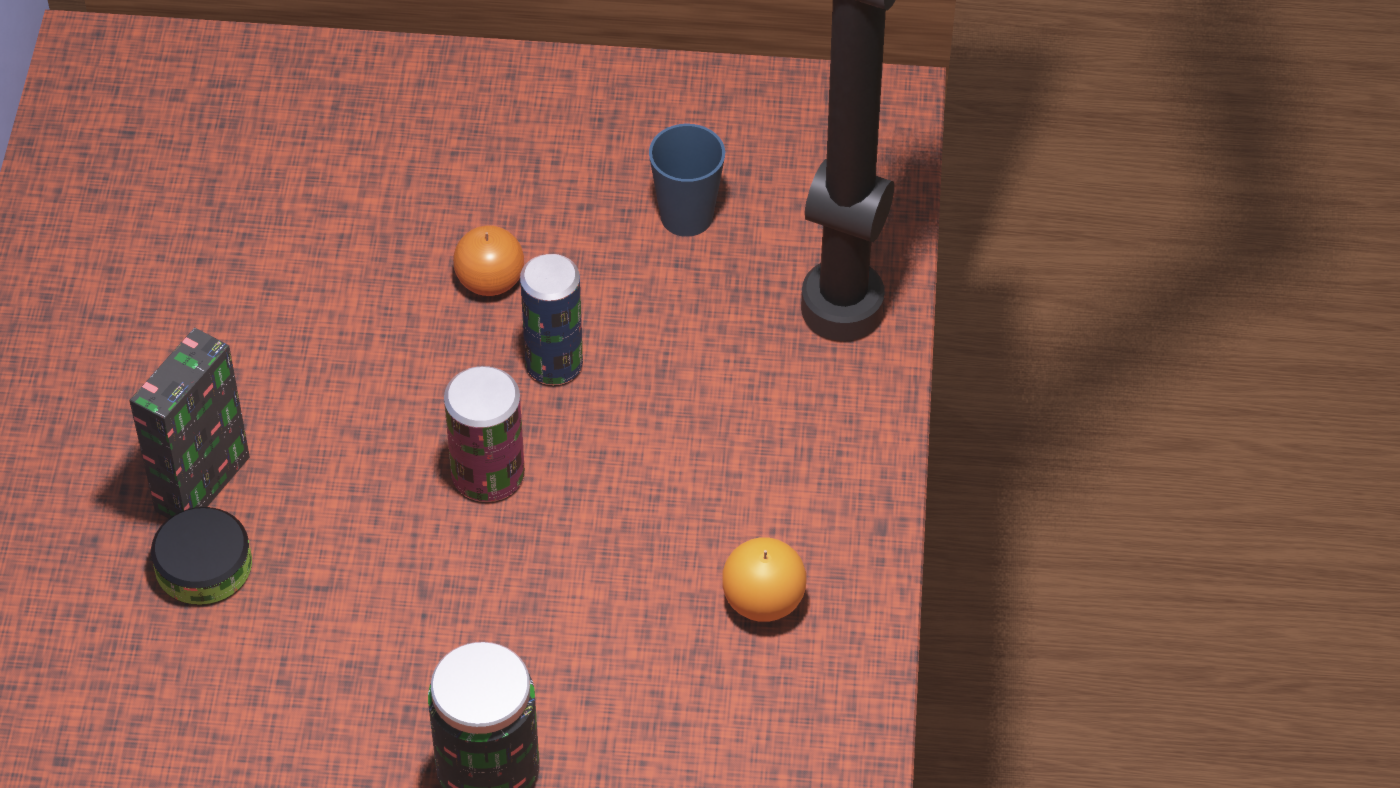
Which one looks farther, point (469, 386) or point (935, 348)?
point (935, 348)

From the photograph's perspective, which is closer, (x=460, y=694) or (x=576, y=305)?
(x=460, y=694)

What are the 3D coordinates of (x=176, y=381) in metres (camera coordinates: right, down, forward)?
(-0.446, -0.011, 2.709)

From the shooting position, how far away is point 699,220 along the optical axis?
300.6 centimetres

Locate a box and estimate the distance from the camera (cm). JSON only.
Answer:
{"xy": [190, 425], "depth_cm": 273.6}

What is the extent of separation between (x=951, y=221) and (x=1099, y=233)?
188mm

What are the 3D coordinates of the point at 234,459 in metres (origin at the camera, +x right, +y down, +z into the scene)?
(-0.416, 0.059, 2.842)

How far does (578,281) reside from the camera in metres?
2.826

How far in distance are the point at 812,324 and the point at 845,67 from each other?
35.5cm

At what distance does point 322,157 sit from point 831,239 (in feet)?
1.766

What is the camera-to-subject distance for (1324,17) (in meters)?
4.266

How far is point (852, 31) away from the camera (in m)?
2.623

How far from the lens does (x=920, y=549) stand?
2.815 metres

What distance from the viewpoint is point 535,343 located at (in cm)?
287.1

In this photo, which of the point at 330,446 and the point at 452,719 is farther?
the point at 330,446

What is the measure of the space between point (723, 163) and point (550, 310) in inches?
9.95

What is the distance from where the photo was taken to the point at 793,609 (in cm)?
274.9

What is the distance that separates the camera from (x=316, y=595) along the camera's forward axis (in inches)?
109.51
